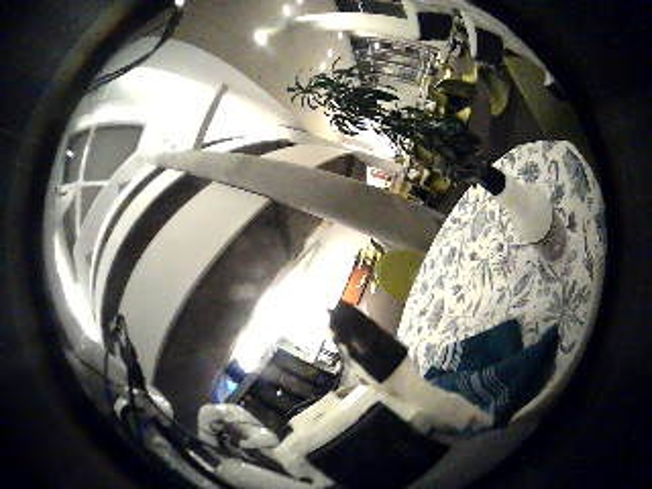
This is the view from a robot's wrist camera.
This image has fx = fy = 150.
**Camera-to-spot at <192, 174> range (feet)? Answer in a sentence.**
The spot at <192, 174> appears at a camera distance of 8.1 feet.

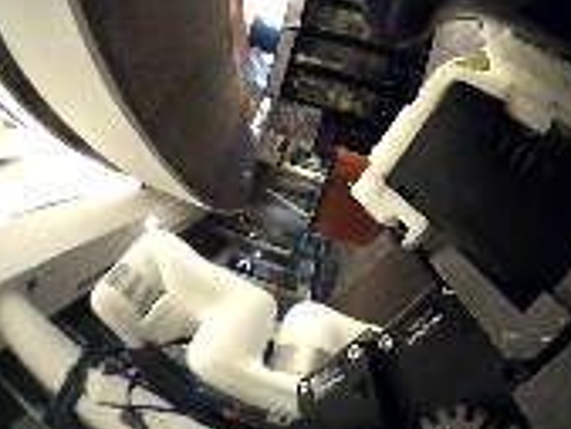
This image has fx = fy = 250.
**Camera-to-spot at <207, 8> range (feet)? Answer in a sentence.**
The spot at <207, 8> appears at a camera distance of 6.2 feet.

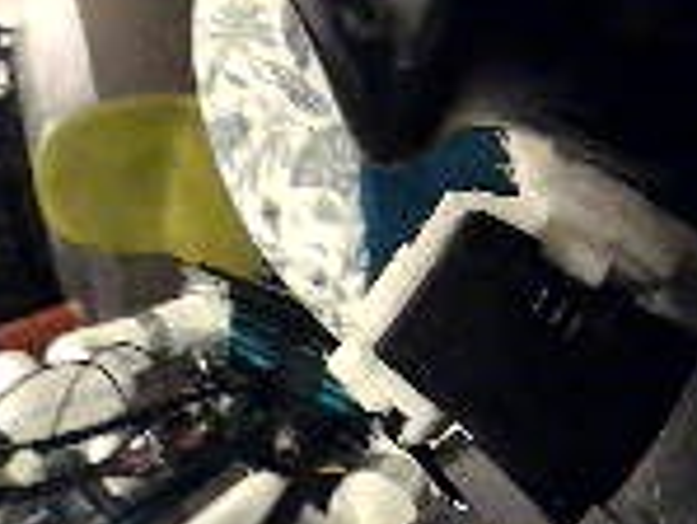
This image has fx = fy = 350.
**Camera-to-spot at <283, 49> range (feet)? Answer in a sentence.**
The spot at <283, 49> appears at a camera distance of 1.4 feet.

